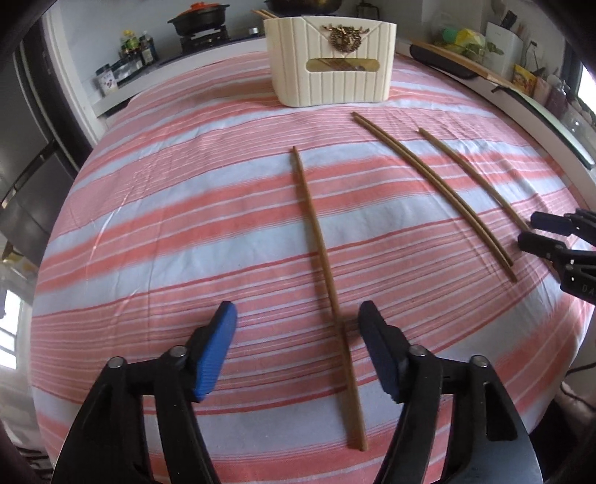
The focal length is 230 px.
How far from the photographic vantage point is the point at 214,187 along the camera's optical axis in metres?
0.178

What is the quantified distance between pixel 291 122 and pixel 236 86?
19.1cm

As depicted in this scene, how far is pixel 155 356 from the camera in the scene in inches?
4.22

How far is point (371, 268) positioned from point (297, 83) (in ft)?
0.750

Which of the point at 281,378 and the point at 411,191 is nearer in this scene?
the point at 281,378

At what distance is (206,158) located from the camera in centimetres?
20.3

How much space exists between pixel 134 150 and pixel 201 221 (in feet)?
0.673

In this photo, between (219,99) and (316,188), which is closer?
(316,188)

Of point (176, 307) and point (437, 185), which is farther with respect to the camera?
point (437, 185)

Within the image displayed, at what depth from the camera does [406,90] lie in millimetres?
286

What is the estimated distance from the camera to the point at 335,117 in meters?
0.227

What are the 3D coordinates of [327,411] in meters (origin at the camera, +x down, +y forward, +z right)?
(0.080, 0.090, 0.015)

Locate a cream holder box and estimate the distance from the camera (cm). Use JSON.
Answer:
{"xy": [329, 59], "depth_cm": 20.0}

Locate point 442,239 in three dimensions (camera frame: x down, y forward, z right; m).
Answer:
(-0.005, 0.138, 0.102)

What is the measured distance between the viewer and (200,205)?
0.552ft

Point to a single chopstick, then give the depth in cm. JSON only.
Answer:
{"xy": [326, 267], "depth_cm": 13.3}

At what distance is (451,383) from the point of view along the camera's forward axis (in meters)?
0.056

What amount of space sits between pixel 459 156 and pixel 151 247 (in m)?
0.302

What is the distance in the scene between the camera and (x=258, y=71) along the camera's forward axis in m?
0.367
